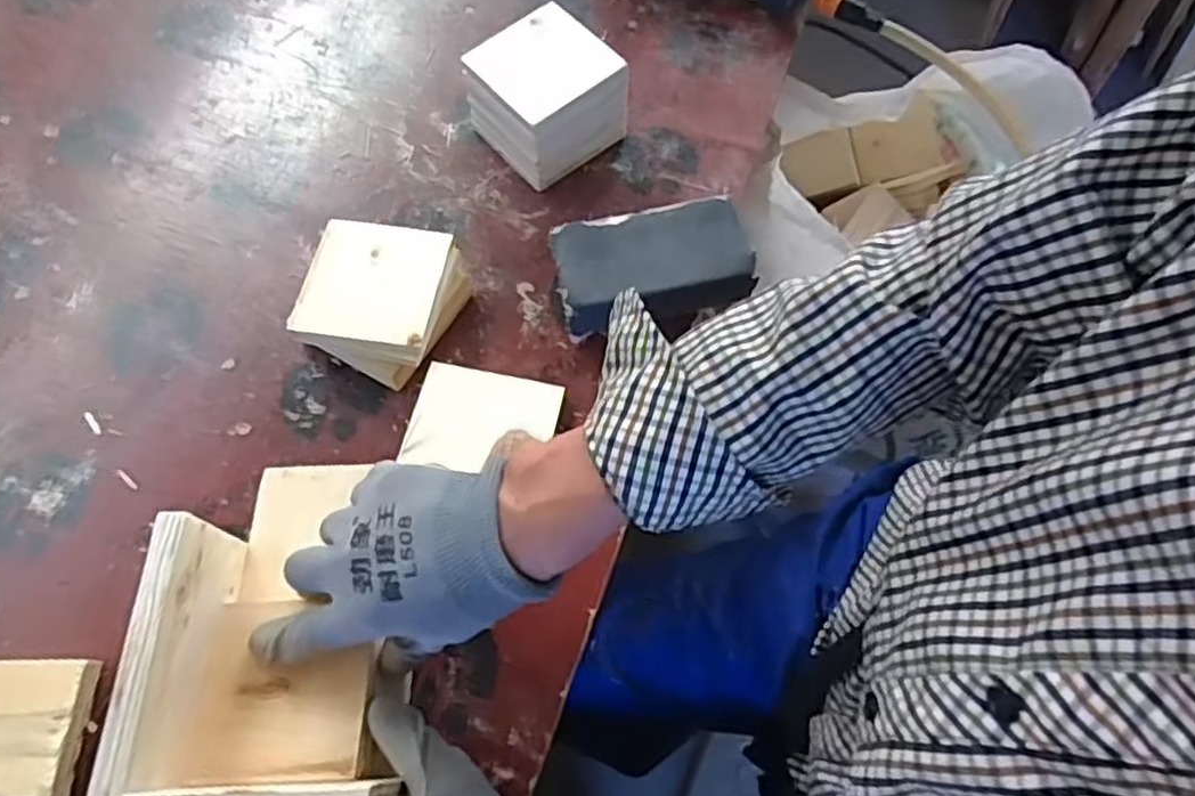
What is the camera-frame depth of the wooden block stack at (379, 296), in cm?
55.8
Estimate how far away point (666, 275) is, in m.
0.55
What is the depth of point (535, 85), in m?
0.58
